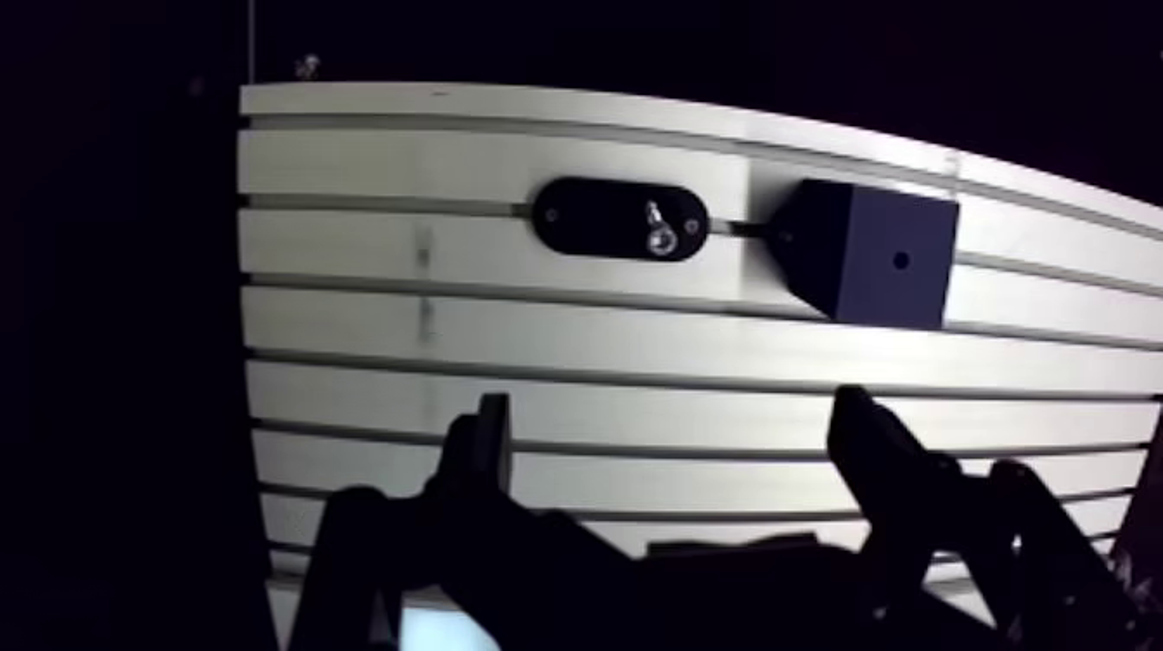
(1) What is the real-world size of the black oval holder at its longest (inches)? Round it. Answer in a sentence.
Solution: The longest side of the black oval holder is approximately 4 in.
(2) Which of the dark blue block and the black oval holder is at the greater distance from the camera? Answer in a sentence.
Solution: When the dark blue block and the black oval holder are compared by camera distance, the farther is the black oval holder.
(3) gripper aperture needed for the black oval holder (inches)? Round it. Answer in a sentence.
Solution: The physical width of the black oval holder comes out to 2 in.
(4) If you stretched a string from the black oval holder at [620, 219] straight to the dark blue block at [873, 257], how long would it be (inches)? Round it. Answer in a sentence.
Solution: A string stretched from the black oval holder to the dark blue block would measure 6 in.
